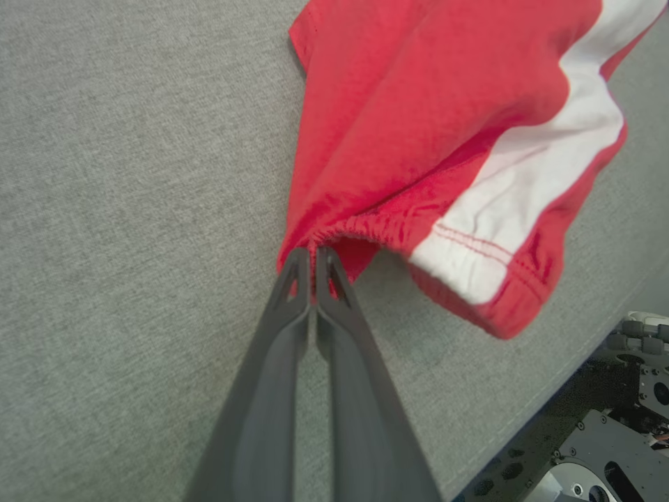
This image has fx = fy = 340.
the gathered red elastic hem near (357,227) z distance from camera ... 9.8cm
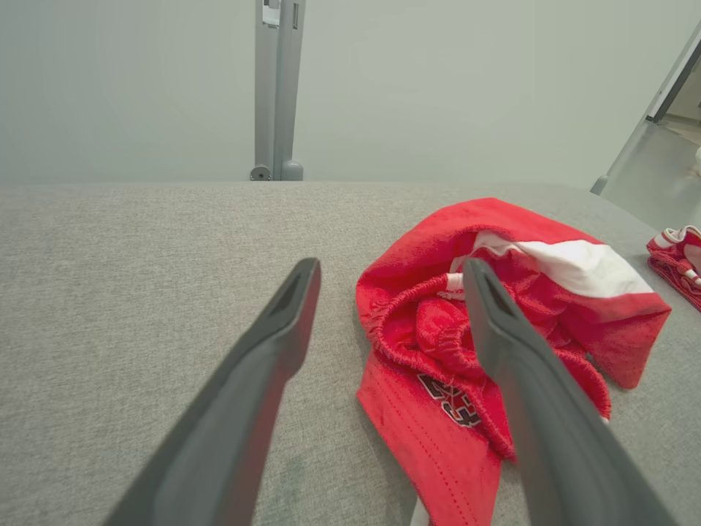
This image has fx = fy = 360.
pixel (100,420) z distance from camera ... 16.9cm
